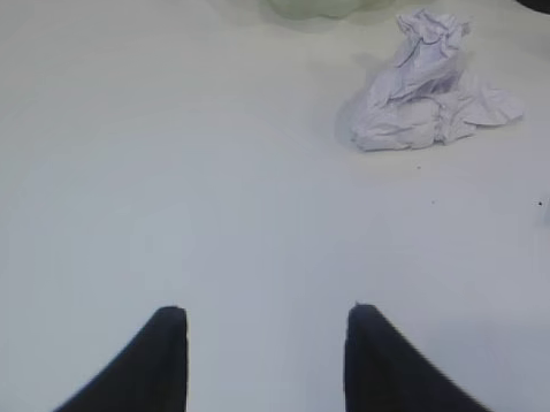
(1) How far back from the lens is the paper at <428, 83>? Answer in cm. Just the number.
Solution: 42.0
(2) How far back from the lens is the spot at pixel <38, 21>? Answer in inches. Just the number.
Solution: 21.3
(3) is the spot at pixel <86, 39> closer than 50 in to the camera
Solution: yes
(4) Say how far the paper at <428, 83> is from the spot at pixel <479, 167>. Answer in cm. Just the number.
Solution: 7.3
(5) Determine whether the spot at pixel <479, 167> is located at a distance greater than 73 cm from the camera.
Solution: no
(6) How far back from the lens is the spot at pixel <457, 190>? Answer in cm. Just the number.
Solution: 41.5
